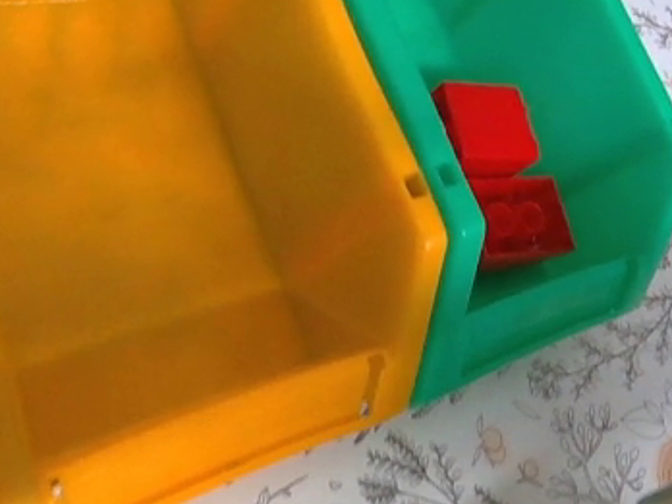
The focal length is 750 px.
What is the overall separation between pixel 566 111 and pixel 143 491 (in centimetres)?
21.0

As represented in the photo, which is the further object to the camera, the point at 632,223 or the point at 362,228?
the point at 632,223

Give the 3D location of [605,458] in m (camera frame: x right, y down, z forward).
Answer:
(0.111, 0.085, 0.302)

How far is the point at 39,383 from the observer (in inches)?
8.40

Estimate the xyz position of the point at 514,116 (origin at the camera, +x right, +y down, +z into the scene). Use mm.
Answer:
(69, -52, 293)

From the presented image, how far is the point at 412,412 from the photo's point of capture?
26.8cm

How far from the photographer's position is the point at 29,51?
247mm

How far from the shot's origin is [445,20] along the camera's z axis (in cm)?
33.4

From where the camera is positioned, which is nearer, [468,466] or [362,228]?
[362,228]

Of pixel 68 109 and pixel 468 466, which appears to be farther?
pixel 468 466

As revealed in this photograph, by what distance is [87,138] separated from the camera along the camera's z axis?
0.807 ft

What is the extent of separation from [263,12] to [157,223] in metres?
0.07

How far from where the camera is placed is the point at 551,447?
292 mm

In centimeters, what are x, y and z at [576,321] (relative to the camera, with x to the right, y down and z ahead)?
(8.9, 2.6, 27.3)

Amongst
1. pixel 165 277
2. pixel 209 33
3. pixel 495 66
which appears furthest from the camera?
pixel 495 66

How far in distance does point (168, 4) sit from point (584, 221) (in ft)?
0.58

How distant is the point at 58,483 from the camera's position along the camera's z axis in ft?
0.55

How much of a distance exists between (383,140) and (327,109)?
2.3 cm

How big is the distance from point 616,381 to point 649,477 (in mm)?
43

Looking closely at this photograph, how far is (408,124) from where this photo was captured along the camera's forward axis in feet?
0.68

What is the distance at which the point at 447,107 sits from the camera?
28.1cm

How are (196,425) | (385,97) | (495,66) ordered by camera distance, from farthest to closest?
(495,66)
(385,97)
(196,425)

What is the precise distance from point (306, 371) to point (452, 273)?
49mm
